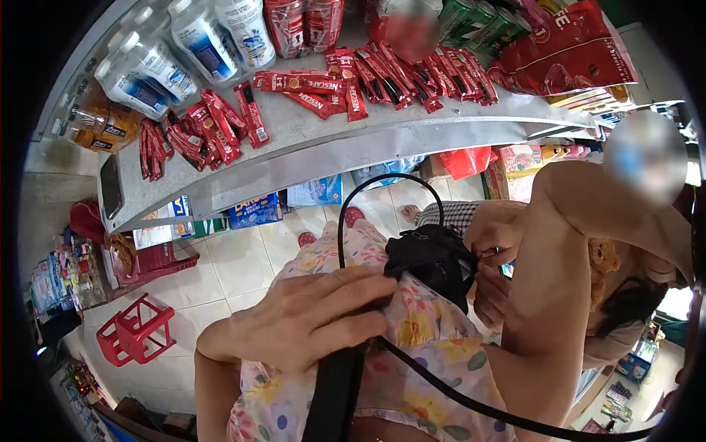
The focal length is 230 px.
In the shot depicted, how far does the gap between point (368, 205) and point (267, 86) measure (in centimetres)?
102.1

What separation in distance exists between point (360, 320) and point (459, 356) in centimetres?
9.2

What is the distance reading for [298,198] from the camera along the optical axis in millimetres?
1041

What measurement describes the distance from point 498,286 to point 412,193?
1185 mm

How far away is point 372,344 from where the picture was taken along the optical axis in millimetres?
171

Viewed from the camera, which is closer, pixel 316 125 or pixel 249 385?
pixel 249 385

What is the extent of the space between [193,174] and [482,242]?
50.7cm

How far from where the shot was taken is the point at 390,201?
4.410 feet

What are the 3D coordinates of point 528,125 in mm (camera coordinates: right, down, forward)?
(857, -577, 840)

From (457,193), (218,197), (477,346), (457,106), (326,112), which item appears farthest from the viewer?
(457,193)

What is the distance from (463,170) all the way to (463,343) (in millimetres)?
981

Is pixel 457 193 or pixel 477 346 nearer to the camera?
pixel 477 346

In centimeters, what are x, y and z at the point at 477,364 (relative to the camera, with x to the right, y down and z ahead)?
(8.7, 9.9, 13.8)

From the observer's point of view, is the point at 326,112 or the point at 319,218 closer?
the point at 326,112

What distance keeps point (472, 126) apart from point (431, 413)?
3.291 ft

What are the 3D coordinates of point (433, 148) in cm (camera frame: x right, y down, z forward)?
(26.8, -34.0, 79.9)

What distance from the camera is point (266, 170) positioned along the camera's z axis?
70.0cm

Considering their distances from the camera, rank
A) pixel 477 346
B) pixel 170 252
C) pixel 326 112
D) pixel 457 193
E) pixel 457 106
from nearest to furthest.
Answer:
pixel 477 346 → pixel 326 112 → pixel 457 106 → pixel 170 252 → pixel 457 193

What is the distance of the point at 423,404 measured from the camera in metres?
0.126

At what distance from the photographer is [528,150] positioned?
1.153 meters

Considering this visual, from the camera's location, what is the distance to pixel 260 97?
0.302m

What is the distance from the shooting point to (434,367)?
0.481 feet

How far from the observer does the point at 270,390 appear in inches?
6.03
